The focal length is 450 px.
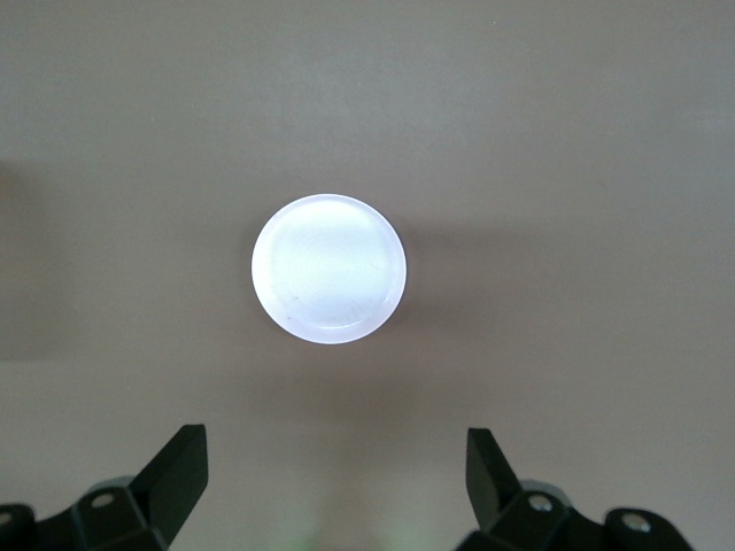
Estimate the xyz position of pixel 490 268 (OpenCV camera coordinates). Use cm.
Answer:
(14.9, -1.2, 55.0)

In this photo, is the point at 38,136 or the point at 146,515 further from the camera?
the point at 38,136

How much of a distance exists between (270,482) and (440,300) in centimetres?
35.6

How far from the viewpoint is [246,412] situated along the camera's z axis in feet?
1.971

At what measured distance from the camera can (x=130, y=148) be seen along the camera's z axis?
1.695 feet

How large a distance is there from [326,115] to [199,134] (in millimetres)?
150

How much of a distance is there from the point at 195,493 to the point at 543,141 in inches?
19.88

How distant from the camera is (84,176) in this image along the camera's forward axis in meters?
0.525

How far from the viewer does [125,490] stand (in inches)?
4.48

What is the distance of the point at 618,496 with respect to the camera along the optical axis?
628mm

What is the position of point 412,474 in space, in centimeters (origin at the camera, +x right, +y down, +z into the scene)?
(5.9, 27.8, 62.2)

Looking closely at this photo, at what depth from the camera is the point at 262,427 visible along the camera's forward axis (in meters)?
0.607

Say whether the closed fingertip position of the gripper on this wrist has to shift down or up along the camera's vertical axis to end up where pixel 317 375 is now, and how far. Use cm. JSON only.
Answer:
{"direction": "down", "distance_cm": 7.0}

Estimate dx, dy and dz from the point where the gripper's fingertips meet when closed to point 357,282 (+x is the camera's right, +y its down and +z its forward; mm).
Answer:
(-5, -53, 385)

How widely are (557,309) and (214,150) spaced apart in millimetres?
462

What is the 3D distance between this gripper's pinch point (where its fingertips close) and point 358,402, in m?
0.445

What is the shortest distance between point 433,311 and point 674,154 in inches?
13.27

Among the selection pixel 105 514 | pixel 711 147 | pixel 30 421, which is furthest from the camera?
pixel 30 421

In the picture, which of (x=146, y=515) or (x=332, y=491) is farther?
(x=332, y=491)

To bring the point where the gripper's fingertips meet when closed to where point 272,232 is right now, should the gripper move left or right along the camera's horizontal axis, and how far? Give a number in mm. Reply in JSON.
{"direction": "left", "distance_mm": 105}

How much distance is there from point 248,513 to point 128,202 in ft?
1.516

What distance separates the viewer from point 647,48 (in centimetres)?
48.7

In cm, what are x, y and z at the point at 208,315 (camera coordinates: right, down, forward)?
(-20.7, 4.8, 56.7)

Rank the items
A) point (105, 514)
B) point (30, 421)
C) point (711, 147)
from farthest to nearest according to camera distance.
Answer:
point (30, 421)
point (711, 147)
point (105, 514)

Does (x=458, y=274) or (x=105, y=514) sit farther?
(x=458, y=274)

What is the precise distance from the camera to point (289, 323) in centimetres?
55.7

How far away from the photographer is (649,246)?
542 millimetres
